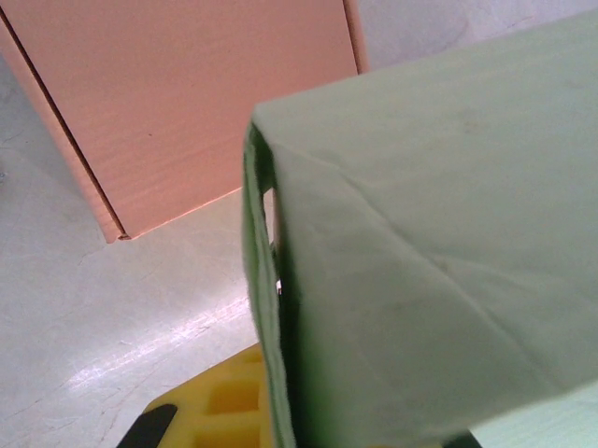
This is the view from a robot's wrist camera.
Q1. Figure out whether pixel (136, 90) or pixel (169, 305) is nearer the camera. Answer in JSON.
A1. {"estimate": "pixel (136, 90)"}

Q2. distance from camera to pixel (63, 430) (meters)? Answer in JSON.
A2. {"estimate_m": 0.208}

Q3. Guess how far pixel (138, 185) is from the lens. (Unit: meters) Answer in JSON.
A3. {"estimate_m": 0.157}

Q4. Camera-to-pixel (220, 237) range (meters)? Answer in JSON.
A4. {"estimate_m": 0.225}

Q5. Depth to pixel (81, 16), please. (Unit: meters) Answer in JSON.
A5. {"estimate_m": 0.133}

